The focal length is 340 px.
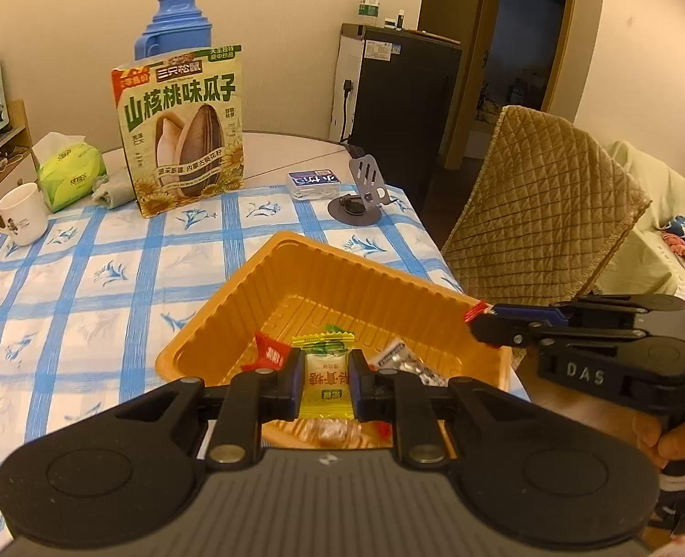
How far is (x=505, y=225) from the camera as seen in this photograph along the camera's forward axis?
0.791 metres

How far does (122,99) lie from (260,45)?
0.793 meters

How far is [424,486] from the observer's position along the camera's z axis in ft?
0.169

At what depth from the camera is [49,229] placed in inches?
16.85

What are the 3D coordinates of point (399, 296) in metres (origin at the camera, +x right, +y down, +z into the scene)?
(0.060, 0.019, 0.360)

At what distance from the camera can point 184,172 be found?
47.5 centimetres

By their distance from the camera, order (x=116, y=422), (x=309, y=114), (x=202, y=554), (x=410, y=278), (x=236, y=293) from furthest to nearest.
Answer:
(x=309, y=114) > (x=410, y=278) > (x=236, y=293) > (x=116, y=422) > (x=202, y=554)

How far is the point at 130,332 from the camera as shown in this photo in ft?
1.064

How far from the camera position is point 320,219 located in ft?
1.730

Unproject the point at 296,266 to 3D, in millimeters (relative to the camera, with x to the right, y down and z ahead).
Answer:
(-53, -14, 386)

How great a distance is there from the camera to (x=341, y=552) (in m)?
0.038

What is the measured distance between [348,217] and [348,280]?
0.193 m

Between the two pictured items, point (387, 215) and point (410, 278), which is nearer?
point (410, 278)

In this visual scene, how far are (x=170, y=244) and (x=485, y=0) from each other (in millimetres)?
2680

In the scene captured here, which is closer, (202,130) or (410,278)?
(410,278)

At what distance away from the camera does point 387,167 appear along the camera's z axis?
39.47 inches

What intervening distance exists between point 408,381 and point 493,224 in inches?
32.96

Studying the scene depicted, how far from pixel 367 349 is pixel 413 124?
0.793 metres

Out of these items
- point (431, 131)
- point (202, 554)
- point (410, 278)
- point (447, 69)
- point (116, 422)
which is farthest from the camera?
point (431, 131)

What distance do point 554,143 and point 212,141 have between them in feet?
2.329

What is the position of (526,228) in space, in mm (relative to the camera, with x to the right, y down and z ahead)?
(445, -119, 732)

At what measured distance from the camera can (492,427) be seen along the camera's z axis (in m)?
0.067

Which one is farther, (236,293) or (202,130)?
(202,130)
